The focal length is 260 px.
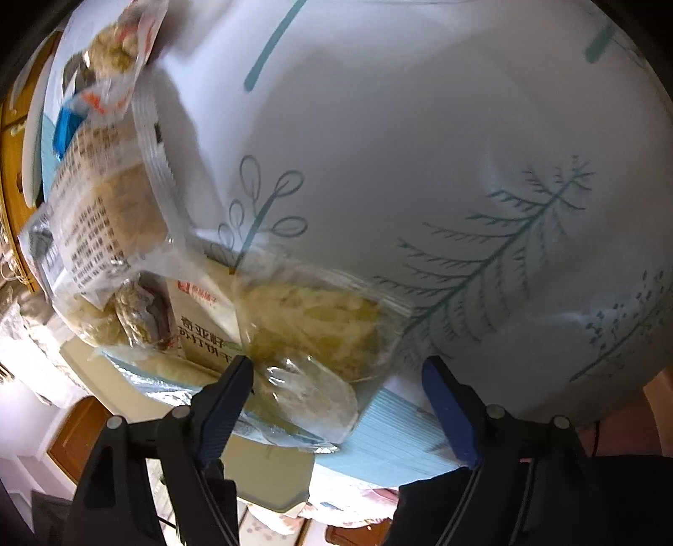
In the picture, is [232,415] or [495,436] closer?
[495,436]

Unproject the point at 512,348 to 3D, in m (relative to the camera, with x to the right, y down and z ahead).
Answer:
(0.085, 0.029, 0.103)

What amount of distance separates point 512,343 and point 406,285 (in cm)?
6.3

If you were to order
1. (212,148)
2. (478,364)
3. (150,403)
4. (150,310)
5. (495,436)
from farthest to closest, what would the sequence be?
(150,403)
(150,310)
(478,364)
(212,148)
(495,436)

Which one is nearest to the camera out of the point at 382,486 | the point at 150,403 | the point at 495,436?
the point at 495,436

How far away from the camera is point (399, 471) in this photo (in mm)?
243

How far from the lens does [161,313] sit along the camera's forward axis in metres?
0.142

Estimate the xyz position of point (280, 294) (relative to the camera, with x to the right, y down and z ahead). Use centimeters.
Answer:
(-2.2, 0.2, 9.9)

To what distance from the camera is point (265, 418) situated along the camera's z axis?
126 mm

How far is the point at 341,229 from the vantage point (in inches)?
3.64

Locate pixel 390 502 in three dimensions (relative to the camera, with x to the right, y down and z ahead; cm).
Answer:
(20.1, 80.8, 71.2)

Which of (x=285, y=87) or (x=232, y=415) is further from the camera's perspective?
(x=232, y=415)

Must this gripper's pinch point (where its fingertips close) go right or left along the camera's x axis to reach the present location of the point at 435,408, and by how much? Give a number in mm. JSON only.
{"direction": "right", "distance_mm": 41}

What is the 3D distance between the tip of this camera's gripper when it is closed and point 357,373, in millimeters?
36

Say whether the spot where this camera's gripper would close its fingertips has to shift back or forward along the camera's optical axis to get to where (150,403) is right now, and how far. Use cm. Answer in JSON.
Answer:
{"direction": "forward", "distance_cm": 4.3}

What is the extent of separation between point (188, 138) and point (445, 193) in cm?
10.5

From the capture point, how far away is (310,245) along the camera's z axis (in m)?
0.100

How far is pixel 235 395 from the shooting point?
0.305 feet

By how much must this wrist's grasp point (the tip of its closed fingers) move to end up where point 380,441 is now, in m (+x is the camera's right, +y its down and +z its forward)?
(0.036, 0.094, 0.064)

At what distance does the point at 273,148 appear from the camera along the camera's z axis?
0.080 m

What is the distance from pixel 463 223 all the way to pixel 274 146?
0.071 meters

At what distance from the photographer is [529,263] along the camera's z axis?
7.8cm

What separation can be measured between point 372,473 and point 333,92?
36.1 centimetres

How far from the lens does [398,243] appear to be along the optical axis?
9.0 cm

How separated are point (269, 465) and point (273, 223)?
0.229m

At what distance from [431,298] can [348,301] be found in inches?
1.37
